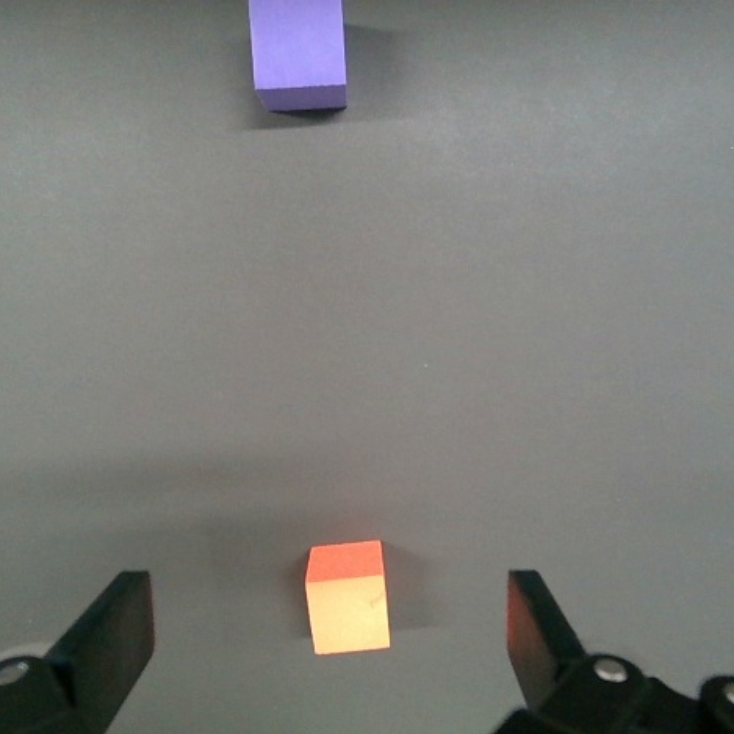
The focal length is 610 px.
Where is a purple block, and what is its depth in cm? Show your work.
Location: (299, 53)
Edge pixels: (252, 56), (346, 56)
Span in pixels = 346 - 252 = 94 px
Actual span ≈ 6.2 cm
Distance from the camera = focal length · actual span / span in pixels = 610 · 6.2 / 94 = 40.2 cm
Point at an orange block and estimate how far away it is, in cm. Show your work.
Location: (349, 598)
Edge pixels: (341, 544), (351, 651)
Span in pixels = √((351 - 341)² + (651 - 544)²) = 107 px
Actual span ≈ 8.4 cm
Distance from the camera = focal length · actual span / span in pixels = 610 · 8.4 / 107 = 47.9 cm
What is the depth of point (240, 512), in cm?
51.7
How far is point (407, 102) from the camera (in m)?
0.46
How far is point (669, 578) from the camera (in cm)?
53.0
